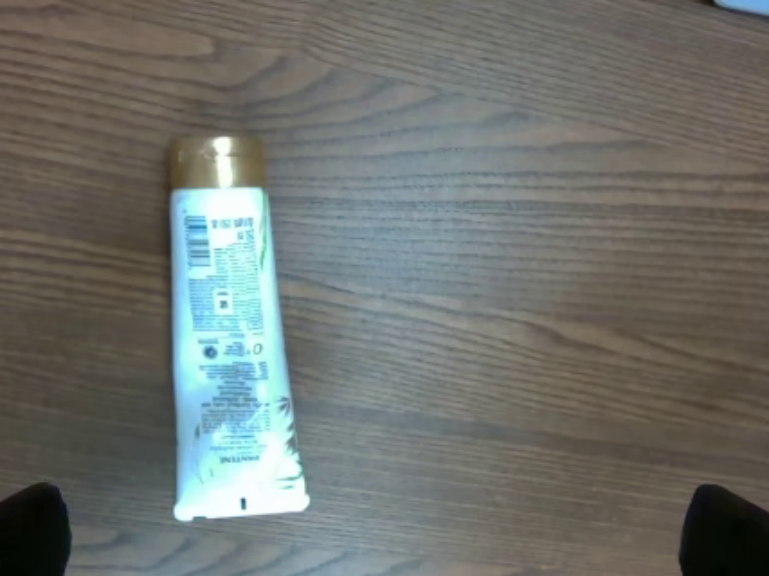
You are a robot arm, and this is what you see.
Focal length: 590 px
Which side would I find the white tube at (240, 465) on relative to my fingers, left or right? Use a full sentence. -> Relative to the end effector, the white tube at (240, 465) falls on the left.
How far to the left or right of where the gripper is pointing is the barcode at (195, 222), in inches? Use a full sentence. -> In the left-right direction, the barcode at (195, 222) is displaced from the claw by 3.3 inches to the left.
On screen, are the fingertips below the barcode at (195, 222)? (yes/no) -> Yes.
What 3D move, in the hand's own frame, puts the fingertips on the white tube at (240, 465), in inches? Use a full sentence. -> In the gripper's own frame, the offset from the fingertips to the white tube at (240, 465) is 2.7 inches to the left, 5.8 inches down and 7.2 inches forward.
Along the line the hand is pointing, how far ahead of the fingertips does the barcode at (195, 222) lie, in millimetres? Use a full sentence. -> The axial distance from the jaws to the barcode at (195, 222) is 209 millimetres.
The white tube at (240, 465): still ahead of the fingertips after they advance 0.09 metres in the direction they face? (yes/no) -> yes
